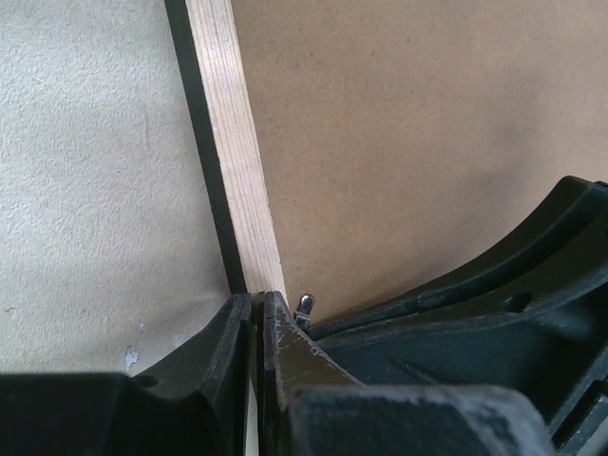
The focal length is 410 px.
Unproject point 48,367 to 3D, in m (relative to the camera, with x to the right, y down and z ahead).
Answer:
(-0.087, 0.047, 0.132)

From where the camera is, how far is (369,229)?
0.630ft

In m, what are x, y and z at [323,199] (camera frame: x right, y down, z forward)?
(0.008, -0.012, 0.179)

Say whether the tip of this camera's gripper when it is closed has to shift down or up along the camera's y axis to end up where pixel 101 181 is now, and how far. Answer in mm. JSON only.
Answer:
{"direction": "up", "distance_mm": 42}

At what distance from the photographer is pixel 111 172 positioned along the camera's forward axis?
0.134m

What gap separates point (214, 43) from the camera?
0.423 ft

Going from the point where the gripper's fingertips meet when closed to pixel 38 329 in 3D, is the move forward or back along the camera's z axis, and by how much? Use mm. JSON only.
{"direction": "back", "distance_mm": 18}

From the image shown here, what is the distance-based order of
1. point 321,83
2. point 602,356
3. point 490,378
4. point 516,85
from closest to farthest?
point 602,356 < point 490,378 < point 321,83 < point 516,85

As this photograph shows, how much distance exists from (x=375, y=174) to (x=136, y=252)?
0.110m

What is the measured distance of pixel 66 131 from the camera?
125 mm

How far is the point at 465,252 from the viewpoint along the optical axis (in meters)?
0.227

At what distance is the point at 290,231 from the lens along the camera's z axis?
6.81 inches

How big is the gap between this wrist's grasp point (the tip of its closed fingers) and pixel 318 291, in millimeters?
43

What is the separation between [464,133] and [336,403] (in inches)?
8.19

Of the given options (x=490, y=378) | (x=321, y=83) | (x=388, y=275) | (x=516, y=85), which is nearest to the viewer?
(x=490, y=378)

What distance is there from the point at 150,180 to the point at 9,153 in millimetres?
43

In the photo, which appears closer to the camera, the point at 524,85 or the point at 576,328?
the point at 576,328

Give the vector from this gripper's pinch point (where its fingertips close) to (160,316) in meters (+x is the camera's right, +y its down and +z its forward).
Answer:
(-0.037, 0.007, 0.003)

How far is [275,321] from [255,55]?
102 millimetres

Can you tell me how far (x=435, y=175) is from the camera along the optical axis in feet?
0.681

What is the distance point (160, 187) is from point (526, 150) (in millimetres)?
208

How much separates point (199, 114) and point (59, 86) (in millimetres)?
44

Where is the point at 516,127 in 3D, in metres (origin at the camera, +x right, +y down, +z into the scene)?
(0.118, -0.056, 0.235)

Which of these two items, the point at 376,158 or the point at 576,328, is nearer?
the point at 576,328

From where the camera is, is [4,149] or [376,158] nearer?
[4,149]

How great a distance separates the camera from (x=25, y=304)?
0.413 ft

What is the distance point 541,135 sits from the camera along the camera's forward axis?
249 mm
